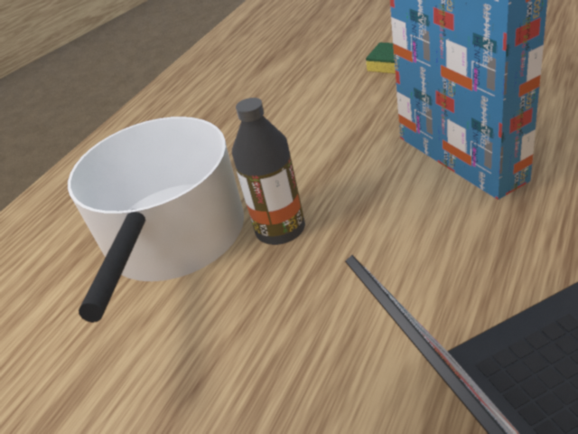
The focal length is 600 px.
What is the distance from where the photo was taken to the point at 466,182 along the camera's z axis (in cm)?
78.8

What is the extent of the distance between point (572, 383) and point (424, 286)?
18.1 cm

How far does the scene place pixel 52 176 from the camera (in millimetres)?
986

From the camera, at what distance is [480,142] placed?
729mm

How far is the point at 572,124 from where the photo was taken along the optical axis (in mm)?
841

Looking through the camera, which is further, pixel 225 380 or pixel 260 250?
pixel 260 250

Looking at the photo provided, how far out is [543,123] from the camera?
33.66 inches

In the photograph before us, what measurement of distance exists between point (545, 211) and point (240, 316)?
38.2cm

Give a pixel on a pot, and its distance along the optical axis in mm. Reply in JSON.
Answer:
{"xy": [148, 180], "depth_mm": 875}

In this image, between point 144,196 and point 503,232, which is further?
point 144,196

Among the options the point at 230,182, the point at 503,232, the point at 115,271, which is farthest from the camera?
the point at 230,182

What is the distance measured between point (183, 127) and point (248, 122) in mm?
185

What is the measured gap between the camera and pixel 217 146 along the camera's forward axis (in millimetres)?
808

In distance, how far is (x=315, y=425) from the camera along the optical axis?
563mm

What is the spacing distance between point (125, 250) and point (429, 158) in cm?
44.1

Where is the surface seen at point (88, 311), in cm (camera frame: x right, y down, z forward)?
(-17.8, 8.3, 53.5)

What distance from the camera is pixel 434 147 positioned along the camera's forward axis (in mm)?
820

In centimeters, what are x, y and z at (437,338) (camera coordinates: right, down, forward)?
(15.0, 12.3, 61.1)

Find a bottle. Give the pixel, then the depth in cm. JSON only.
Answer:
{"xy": [266, 176], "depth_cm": 69.4}
